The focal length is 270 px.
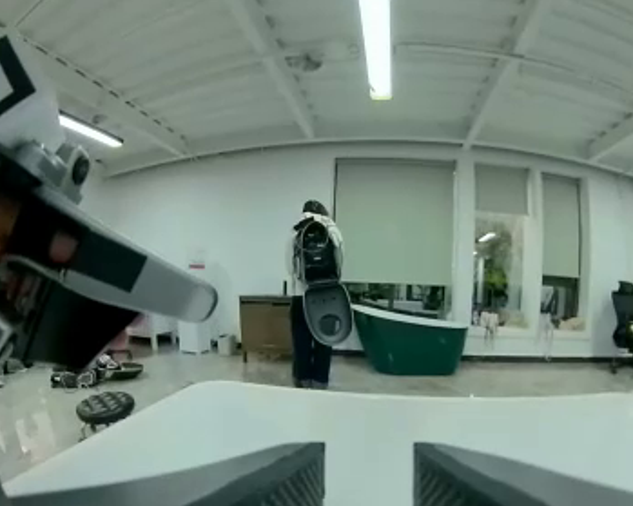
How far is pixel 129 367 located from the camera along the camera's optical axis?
7.260ft

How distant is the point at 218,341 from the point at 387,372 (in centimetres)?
207.7

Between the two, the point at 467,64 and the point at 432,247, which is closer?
the point at 467,64

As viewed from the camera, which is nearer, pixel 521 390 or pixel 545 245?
pixel 521 390

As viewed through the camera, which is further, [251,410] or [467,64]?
[467,64]

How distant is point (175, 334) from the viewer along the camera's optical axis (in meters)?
3.694

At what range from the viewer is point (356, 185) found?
3.474 metres

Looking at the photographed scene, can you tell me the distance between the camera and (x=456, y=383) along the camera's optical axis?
81.57 inches

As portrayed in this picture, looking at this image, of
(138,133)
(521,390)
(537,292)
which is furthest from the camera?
(138,133)

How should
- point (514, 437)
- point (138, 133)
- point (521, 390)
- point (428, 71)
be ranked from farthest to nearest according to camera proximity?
point (138, 133)
point (428, 71)
point (521, 390)
point (514, 437)

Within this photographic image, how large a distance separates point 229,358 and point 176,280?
3.296 m

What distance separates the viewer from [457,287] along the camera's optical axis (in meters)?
2.931

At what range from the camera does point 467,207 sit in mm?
3030

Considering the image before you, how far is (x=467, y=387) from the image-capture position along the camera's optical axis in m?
1.970

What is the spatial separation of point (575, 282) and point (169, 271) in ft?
14.085

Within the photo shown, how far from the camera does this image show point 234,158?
381.2cm

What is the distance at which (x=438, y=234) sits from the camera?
317.8cm

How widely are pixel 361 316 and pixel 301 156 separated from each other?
2.195m

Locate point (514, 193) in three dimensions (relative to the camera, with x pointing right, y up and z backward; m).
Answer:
(2.455, 0.867, -2.967)

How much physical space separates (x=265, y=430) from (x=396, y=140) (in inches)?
135.32

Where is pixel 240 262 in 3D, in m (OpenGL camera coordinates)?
(-0.990, -0.103, -3.604)

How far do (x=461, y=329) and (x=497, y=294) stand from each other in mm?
1142

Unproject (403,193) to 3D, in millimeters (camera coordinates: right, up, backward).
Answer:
(1061, 773, -3334)
